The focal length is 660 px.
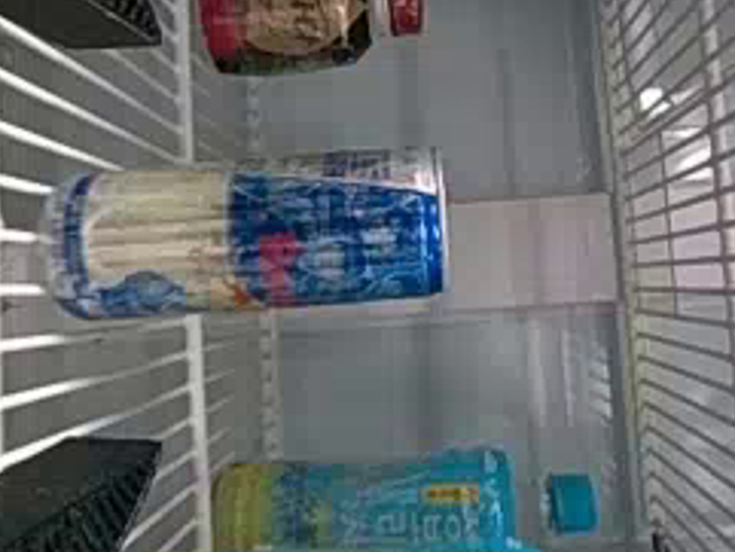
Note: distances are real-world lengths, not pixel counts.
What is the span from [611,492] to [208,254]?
1.394 ft

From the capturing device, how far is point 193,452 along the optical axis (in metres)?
0.350

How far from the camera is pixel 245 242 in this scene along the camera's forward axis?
21.3cm

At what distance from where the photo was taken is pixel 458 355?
0.531 metres

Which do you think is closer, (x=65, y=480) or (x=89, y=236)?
(x=65, y=480)

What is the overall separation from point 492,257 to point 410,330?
89 mm

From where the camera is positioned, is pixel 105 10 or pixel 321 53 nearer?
pixel 105 10

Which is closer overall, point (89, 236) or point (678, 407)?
point (89, 236)

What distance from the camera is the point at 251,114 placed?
0.529 m

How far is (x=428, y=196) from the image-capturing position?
213 mm

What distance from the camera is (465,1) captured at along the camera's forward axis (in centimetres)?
52.4

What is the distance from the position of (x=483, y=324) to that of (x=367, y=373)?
0.101 meters

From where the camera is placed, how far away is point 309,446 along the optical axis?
0.542 metres

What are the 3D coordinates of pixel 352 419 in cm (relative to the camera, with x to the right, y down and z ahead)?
(-1.1, 11.4, 54.0)

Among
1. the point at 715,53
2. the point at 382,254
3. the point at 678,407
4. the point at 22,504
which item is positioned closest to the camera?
the point at 22,504

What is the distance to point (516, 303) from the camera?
1.670 feet

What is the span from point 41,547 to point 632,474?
0.478m

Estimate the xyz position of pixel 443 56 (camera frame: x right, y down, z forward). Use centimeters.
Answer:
(6.2, -17.9, 52.8)

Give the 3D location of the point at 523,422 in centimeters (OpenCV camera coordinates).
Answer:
(12.4, 11.6, 52.6)

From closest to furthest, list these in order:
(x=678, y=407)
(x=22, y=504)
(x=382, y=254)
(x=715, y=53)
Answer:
(x=22, y=504) < (x=382, y=254) < (x=715, y=53) < (x=678, y=407)

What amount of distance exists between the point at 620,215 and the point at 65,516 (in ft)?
1.455

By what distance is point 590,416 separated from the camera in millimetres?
520

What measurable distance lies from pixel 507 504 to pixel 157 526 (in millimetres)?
175
